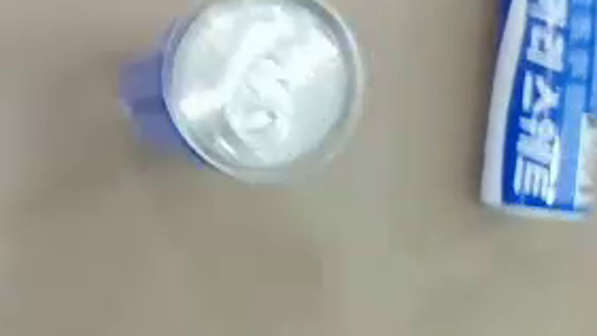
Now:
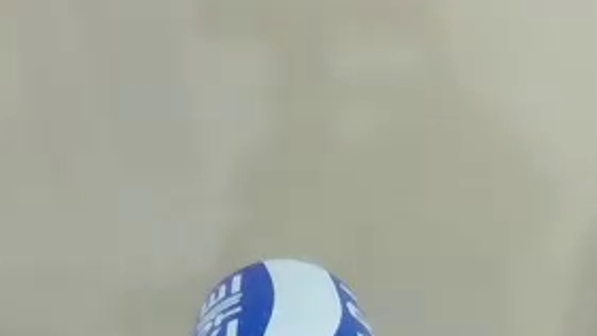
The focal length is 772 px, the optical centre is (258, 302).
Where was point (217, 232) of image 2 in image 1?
out of view
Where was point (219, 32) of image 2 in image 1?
out of view
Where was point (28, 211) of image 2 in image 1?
out of view
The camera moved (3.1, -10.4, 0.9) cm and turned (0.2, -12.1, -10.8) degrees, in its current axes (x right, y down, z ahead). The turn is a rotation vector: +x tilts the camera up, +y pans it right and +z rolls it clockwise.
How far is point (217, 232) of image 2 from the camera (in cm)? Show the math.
In image 1: out of view, so can't triangulate
Depth by eye ≈ 28.9 cm
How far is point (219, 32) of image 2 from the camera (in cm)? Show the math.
In image 1: out of view, so can't triangulate
Depth by eye ≈ 26.6 cm
